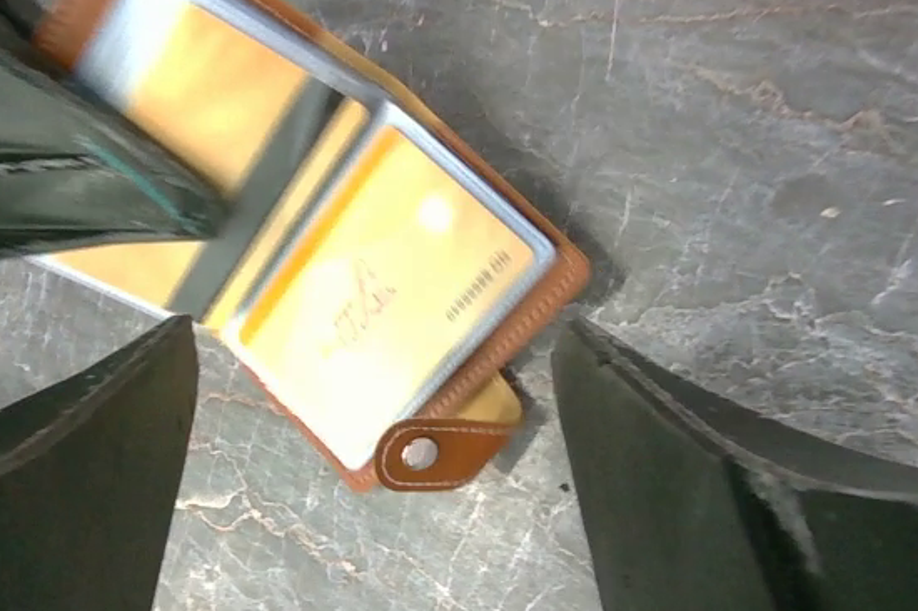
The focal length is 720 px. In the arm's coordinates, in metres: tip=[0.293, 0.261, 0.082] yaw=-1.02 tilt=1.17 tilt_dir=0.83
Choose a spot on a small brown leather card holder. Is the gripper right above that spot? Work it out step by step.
Small brown leather card holder: pixel (436, 446)
Where the gripper would land: (480, 342)
Offset right in the picture ≈ -0.010 m
Offset up in the picture ≈ -0.026 m
Picture right, in the arm's axes = (cos(yaw), sin(yaw)) = (cos(-1.02), sin(-1.02)) = (0.523, -0.852)
Picture up, in the arm's axes = (-sin(yaw), cos(yaw)) = (0.852, 0.523)
Move = offset right * picture right + offset up * picture up = -0.010 * (0.523, -0.852) + (-0.026) * (0.852, 0.523) = (-0.027, -0.005) m
Goal = tip + move = (0.293, 0.261) + (-0.027, -0.005) = (0.266, 0.256) m
Length of the move = sqrt((-0.027)^2 + (-0.005)^2) = 0.027 m
Lined up (within 0.02 m)? 0.027 >= 0.02, so no
